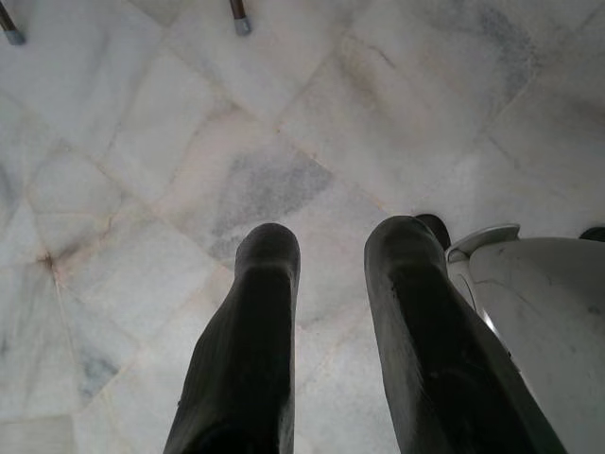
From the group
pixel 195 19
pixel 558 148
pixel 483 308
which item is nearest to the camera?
pixel 483 308

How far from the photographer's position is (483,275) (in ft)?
0.748

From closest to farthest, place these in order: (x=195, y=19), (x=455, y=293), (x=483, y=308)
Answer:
(x=455, y=293) < (x=483, y=308) < (x=195, y=19)

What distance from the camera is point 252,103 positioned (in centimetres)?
61.7

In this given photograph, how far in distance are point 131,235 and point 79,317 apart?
187 mm

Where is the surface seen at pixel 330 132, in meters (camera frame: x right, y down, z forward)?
(0.038, -0.144, 0.599)

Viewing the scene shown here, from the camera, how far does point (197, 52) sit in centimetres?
62.6

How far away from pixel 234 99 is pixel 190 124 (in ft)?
0.279

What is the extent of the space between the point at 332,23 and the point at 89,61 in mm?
419

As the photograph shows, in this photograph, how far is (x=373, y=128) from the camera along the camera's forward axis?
0.588m

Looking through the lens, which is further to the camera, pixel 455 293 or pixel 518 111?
pixel 518 111

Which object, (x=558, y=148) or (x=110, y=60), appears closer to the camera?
(x=558, y=148)

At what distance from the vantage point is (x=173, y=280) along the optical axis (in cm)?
65.8

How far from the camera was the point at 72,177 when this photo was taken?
682 mm

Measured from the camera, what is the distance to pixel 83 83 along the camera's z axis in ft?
2.181

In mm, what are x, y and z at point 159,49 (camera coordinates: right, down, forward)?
(-242, -292, 636)

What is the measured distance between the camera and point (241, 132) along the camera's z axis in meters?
0.623

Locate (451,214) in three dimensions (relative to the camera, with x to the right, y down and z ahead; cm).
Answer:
(21.7, -1.8, 57.5)

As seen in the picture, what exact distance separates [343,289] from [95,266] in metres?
0.442

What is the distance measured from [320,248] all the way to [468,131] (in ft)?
0.919

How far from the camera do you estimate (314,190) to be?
60.8 cm

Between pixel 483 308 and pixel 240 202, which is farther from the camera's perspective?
pixel 240 202

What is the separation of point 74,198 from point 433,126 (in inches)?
24.40
